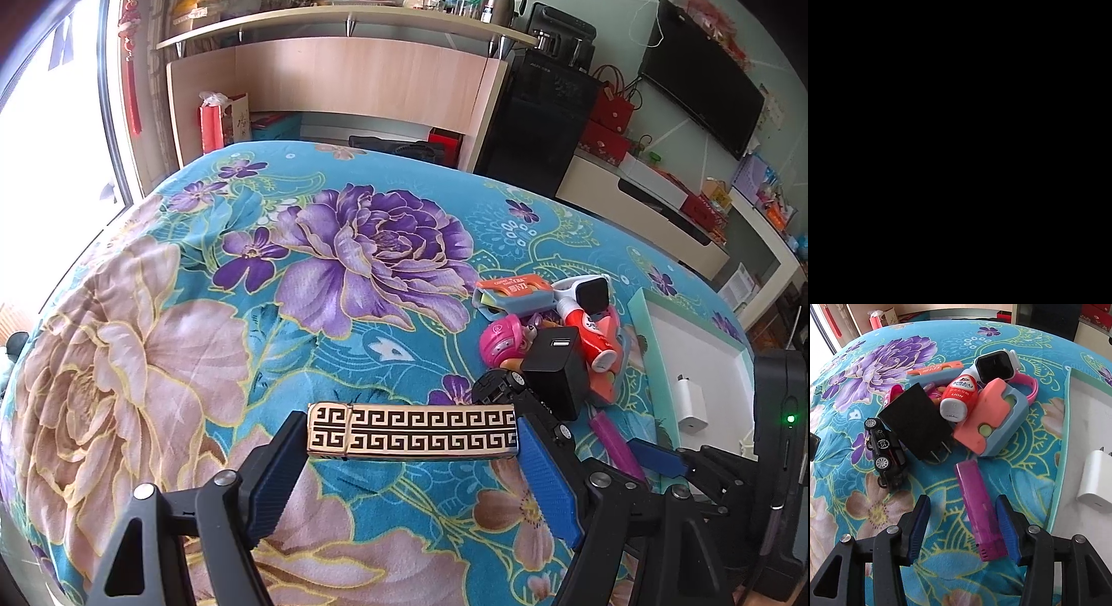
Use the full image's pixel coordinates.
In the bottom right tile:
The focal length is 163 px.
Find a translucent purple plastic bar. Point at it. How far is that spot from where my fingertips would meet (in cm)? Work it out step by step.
Where the fingertips would meet: pixel (963, 502), depth ≈ 12.9 cm
Translucent purple plastic bar: pixel (979, 508), depth ≈ 11.2 cm
Forward = object depth − fingertip depth = 11.2 − 12.9 = -1.7 cm
Right of the fingertips ≈ 1.1 cm
Down from the fingertips ≈ 0.0 cm
Total distance = √(forward² + right² + down²) = √((-1.7)² + 1.1² + 0.0²) = 2.0 cm
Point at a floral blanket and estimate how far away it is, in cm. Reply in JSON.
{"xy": [829, 481], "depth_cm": 13.8}
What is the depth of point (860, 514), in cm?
12.3
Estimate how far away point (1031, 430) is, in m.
0.148
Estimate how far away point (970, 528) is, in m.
0.114
